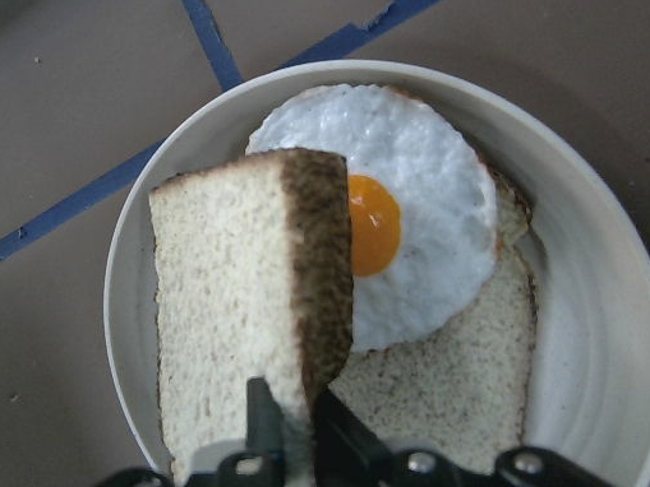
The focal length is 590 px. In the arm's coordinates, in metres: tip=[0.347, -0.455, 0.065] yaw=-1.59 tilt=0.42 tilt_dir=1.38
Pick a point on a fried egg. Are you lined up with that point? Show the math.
Fried egg: pixel (402, 202)
Spot straight below the gripper: (348, 356)
Error right in the image ≈ 0.022 m
Error up in the image ≈ 0.055 m
Image right, in the arm's axes = (cos(yaw), sin(yaw)) = (cos(-1.59), sin(-1.59)) = (-0.019, -1.000)
Image up, in the arm's axes = (-sin(yaw), cos(yaw)) = (1.000, -0.019)
Move = error right × image right + error up × image up = 0.022 × (-0.019, -1.000) + 0.055 × (1.000, -0.019) = (0.055, -0.023) m
Target = tip + move = (0.347, -0.455) + (0.055, -0.023) = (0.402, -0.478) m
Distance to move = √(0.055² + (-0.023)²) = 0.060 m
Lined up (within 0.02 m)? 0.060 ≥ 0.02, so no
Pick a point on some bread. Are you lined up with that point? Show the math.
Bread: pixel (236, 330)
Spot straight below the gripper: (348, 356)
Error right in the image ≈ -0.012 m
Error up in the image ≈ 0.025 m
Image right, in the arm's axes = (cos(yaw), sin(yaw)) = (cos(-1.59), sin(-1.59)) = (-0.019, -1.000)
Image up, in the arm's axes = (-sin(yaw), cos(yaw)) = (1.000, -0.019)
Move = error right × image right + error up × image up = -0.012 × (-0.019, -1.000) + 0.025 × (1.000, -0.019) = (0.025, 0.012) m
Target = tip + move = (0.347, -0.455) + (0.025, 0.012) = (0.372, -0.443) m
Distance to move = √(0.025² + 0.012²) = 0.028 m
Lined up (within 0.02 m)? 0.028 ≥ 0.02, so no
